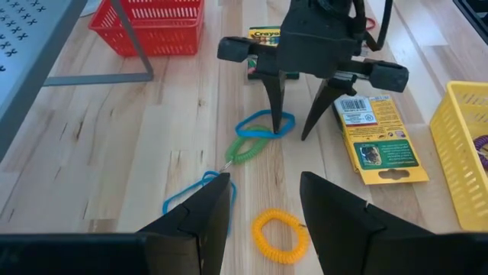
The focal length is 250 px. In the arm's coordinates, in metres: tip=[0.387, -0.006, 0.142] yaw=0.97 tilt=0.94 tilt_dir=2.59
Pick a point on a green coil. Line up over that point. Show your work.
Green coil: pixel (238, 157)
Going straight down, the gripper lands at: (267, 247)
Offset right in the picture ~ -0.030 m
Offset up in the picture ~ 0.096 m
Picture right, in the arm's axes = (cos(yaw), sin(yaw)) = (cos(0.97), sin(0.97)) = (0.565, 0.825)
Picture up, in the arm's axes = (-sin(yaw), cos(yaw)) = (-0.825, 0.565)
Move = offset right * picture right + offset up * picture up = -0.030 * (0.565, 0.825) + 0.096 * (-0.825, 0.565) = (-0.096, 0.029) m
New position = tip + move = (0.387, -0.006) + (-0.096, 0.029) = (0.291, 0.023) m
Length of the move = sqrt((-0.096)**2 + 0.029**2) = 0.100 m
Lined up before the move (within 0.02 m)? 0.100 >= 0.02, so no
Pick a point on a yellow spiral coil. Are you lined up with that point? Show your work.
Yellow spiral coil: pixel (285, 257)
Going straight down, the gripper lands at: (267, 247)
Offset right in the picture ~ 0.015 m
Offset up in the picture ~ -0.008 m
Picture right, in the arm's axes = (cos(yaw), sin(yaw)) = (cos(0.97), sin(0.97)) = (0.565, 0.825)
Picture up, in the arm's axes = (-sin(yaw), cos(yaw)) = (-0.825, 0.565)
Move = offset right * picture right + offset up * picture up = 0.015 * (0.565, 0.825) + (-0.008) * (-0.825, 0.565) = (0.015, 0.008) m
New position = tip + move = (0.387, -0.006) + (0.015, 0.008) = (0.402, 0.002) m
Length of the move = sqrt(0.015**2 + 0.008**2) = 0.017 m
Lined up (within 0.02 m)? 0.017 < 0.02, so yes
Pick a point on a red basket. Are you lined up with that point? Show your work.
Red basket: pixel (175, 31)
Going straight down, the gripper lands at: (267, 247)
Offset right in the picture ~ -0.110 m
Offset up in the picture ~ 0.260 m
Picture right, in the arm's axes = (cos(yaw), sin(yaw)) = (cos(0.97), sin(0.97)) = (0.565, 0.825)
Picture up, in the arm's axes = (-sin(yaw), cos(yaw)) = (-0.825, 0.565)
Move = offset right * picture right + offset up * picture up = -0.110 * (0.565, 0.825) + 0.260 * (-0.825, 0.565) = (-0.277, 0.056) m
New position = tip + move = (0.387, -0.006) + (-0.277, 0.056) = (0.110, 0.050) m
Length of the move = sqrt((-0.277)**2 + 0.056**2) = 0.283 m
Lined up (within 0.02 m)? 0.283 >= 0.02, so no
